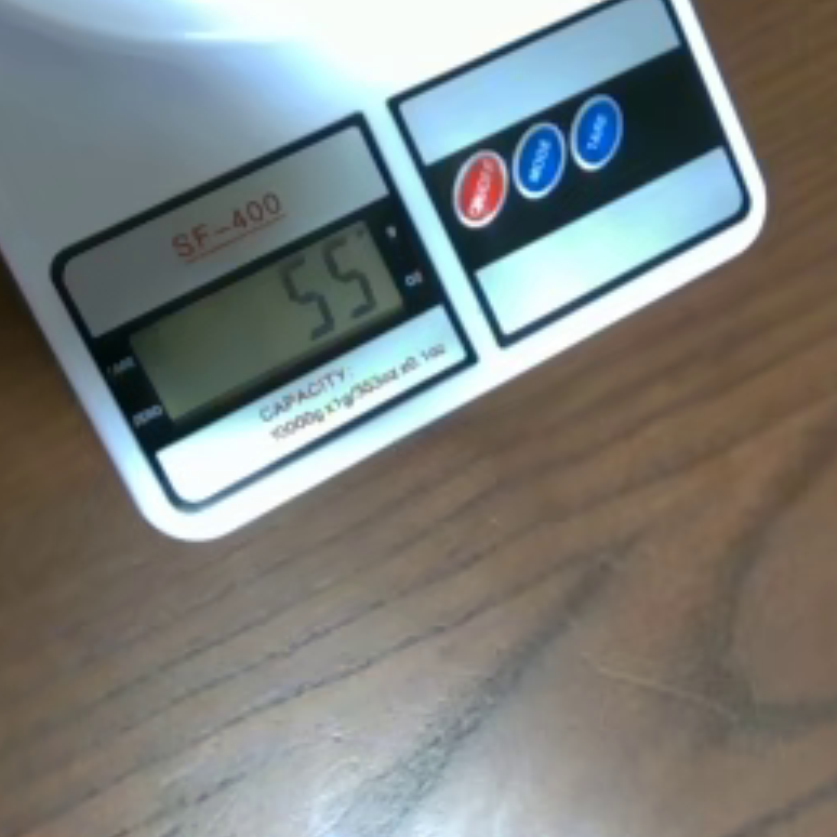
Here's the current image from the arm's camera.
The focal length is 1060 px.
Prompt: Sorting the image centre and the display by x ascending, which comes first, the centre or the object?
Response: the object

Prompt: Moving the display away from the photo's centre by pushing: which side is the pusher on, left or right?
Response: right

